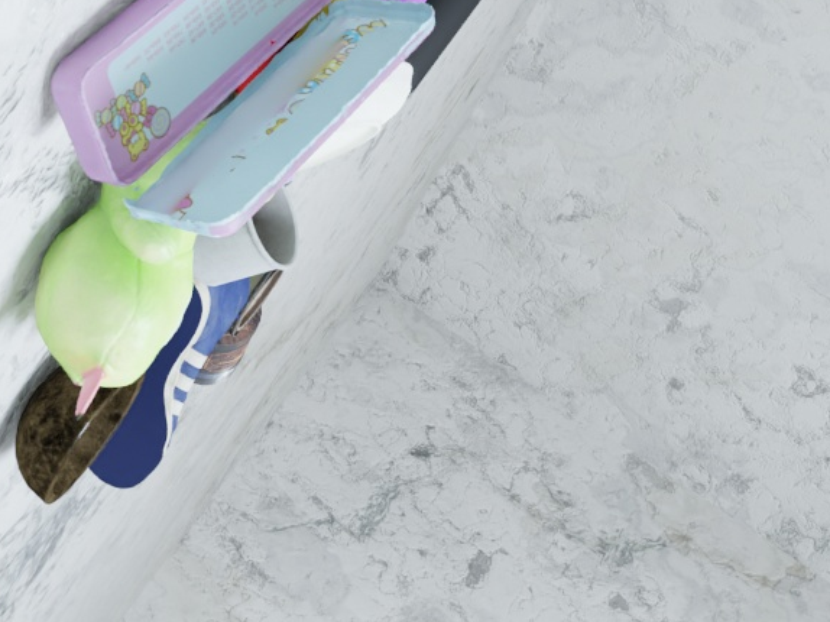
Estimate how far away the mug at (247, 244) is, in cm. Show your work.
Edge pixels: (194, 251), (296, 227)
Real size: about 8.0 cm
Size in pixels = sqrt((296 - 194)^2 + (251 - 227)^2) = 105 px
Focal length: about 1330 px
Distance from the camera = focal length * real size / size in pixels = 1330 * 8.0 / 105 = 101.3 cm
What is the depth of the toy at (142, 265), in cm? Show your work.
Edge pixels: (227, 111), (74, 413)
Real size: about 20.7 cm
Size in pixels = sqrt((227 - 74)^2 + (413 - 111)^2) = 339 px
Distance from the camera = focal length * real size / size in pixels = 1330 * 20.7 / 339 = 81.2 cm
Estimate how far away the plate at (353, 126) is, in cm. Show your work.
Edge pixels: (303, 169), (411, 64)
Real size: about 10.4 cm
Size in pixels = sqrt((411 - 303)^2 + (169 - 64)^2) = 151 px
Distance from the camera = focal length * real size / size in pixels = 1330 * 10.4 / 151 = 91.6 cm
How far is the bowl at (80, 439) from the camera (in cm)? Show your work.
Edge pixels: (133, 382), (47, 503)
Real size: about 11.1 cm
Size in pixels = sqrt((133 - 47)^2 + (503 - 382)^2) = 148 px
Distance from the camera = focal length * real size / size in pixels = 1330 * 11.1 / 148 = 99.8 cm
